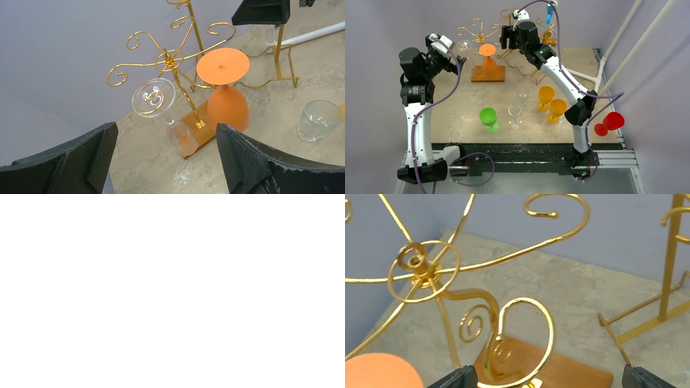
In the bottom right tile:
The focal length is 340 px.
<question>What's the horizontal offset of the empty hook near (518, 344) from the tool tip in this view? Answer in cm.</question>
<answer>5.1 left</answer>
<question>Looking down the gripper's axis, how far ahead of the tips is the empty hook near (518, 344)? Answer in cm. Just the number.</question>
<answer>27.7</answer>
